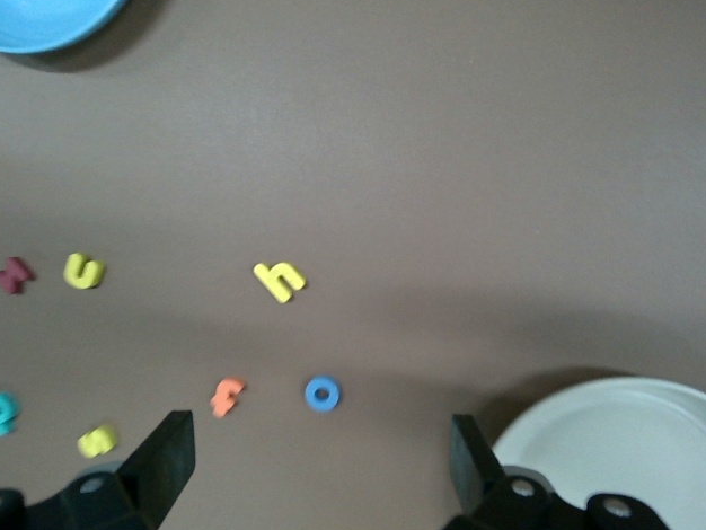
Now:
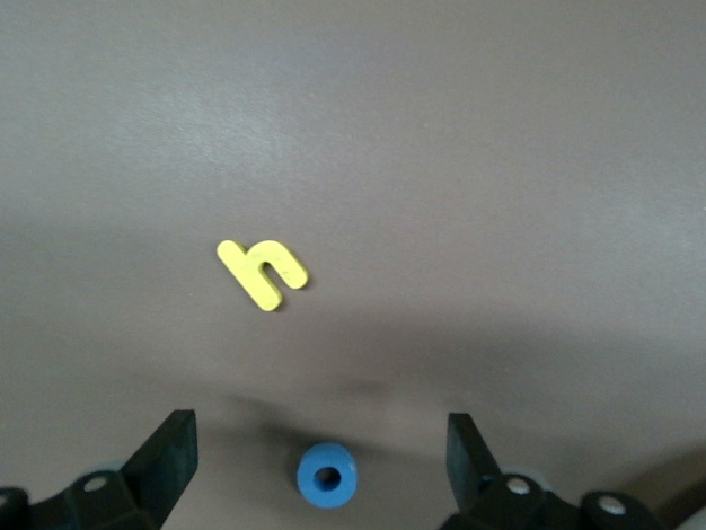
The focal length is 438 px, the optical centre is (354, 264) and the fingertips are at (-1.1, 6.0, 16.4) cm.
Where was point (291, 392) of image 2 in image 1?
[297, 346]
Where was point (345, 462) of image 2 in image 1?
[330, 386]
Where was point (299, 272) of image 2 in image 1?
[299, 280]
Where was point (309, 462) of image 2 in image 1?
[309, 387]
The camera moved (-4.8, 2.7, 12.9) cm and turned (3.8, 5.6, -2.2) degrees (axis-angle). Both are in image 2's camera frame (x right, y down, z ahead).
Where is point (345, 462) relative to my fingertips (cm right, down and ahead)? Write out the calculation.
In image 1: (330, 386)
Lens distortion: small
Without the rotation = (330, 386) rotated by (-3.8, -5.6, 2.2) degrees = (280, 418)
Shift in x = 280 − 345 = -65 px
Pixels from centre = 280 − 354 = -74 px
Depth = (focal length × move right − pixels from centre × move ahead) ÷ shift = (438 × (-4.8) − (-74) × 12.9) ÷ (-65) = (-2102.4 − (-954.6)) ÷ (-65) = -1147.8 ÷ (-65) = 17.7 cm
Right of the camera = (x − centre x) × depth ÷ focal length = (345 − 354) × 17.7 ÷ 438 = -0.4 cm
Down from the camera = (y − centre y) × depth ÷ focal length = (462 − 264) × 17.7 ÷ 438 = 8.0 cm
Offset = (right, down, depth) − fingertips = (-0.4, 8.0, 17.7) − (-1.1, 6.0, 16.4) = (0.7, 2.0, 1.3) cm
Would closing now pinch that exact spot? no
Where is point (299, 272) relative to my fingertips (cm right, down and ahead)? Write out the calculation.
In image 1: (299, 280)
Lens distortion: small
Without the rotation = (299, 280) rotated by (-3.8, -5.6, 2.2) degrees = (253, 307)
Shift in x = 253 − 299 = -46 px
Pixels from centre = 253 − 354 = -101 px
Depth = (focal length × move right − pixels from centre × move ahead) ÷ shift = (438 × (-4.8) − (-101) × 12.9) ÷ (-46) = (-2102.4 − (-1302.9)) ÷ (-46) = -799.5 ÷ (-46) = 17.4 cm
Right of the camera = (x − centre x) × depth ÷ focal length = (299 − 354) × 17.4 ÷ 438 = -2.2 cm
Down from the camera = (y − centre y) × depth ÷ focal length = (272 − 264) × 17.4 ÷ 438 = 0.3 cm
Offset = (right, down, depth) − fingertips = (-2.2, 0.3, 17.4) − (-1.1, 6.0, 16.4) = (-1.1, -5.7, 1.0) cm
Would closing now pinch that exact spot? no
